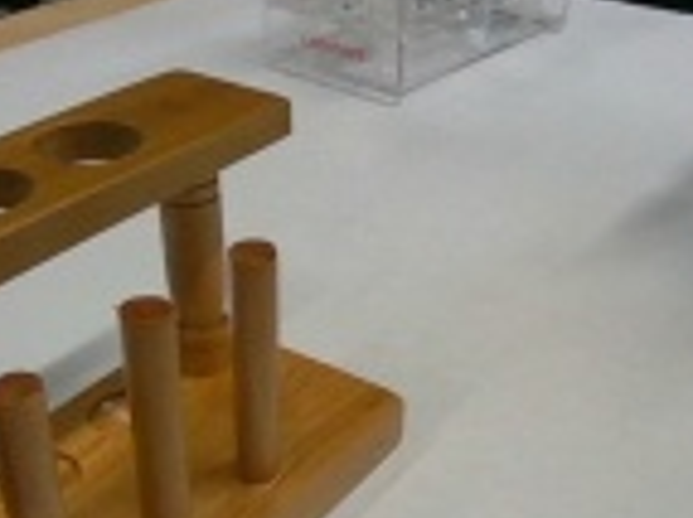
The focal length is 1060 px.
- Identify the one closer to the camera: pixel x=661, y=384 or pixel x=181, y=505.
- pixel x=181, y=505
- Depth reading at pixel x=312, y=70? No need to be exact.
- 0.51 m
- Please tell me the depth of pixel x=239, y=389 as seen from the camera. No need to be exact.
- 0.22 m
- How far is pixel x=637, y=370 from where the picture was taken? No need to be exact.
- 0.30 m
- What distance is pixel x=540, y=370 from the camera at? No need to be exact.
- 0.30 m
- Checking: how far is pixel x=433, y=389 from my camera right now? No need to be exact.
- 0.29 m
